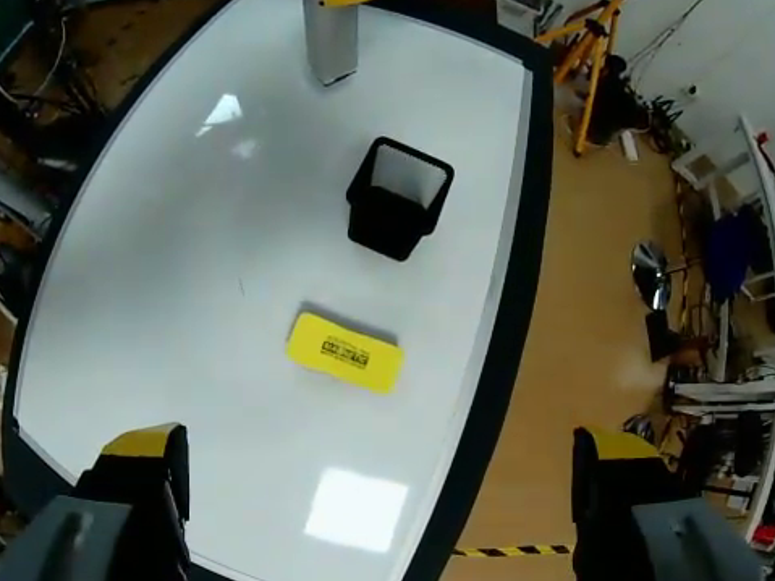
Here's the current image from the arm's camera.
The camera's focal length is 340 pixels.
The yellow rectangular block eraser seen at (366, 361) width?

That'd be about 4.6 cm.

